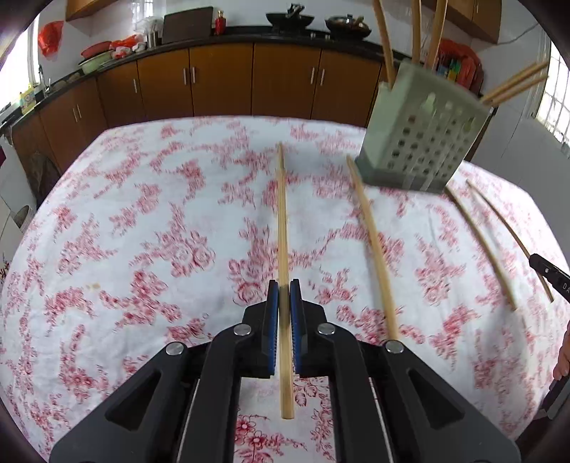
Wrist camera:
Along the optical axis, the point at (x=437, y=272) is offset behind the point at (x=184, y=306) by 0.035 meters.
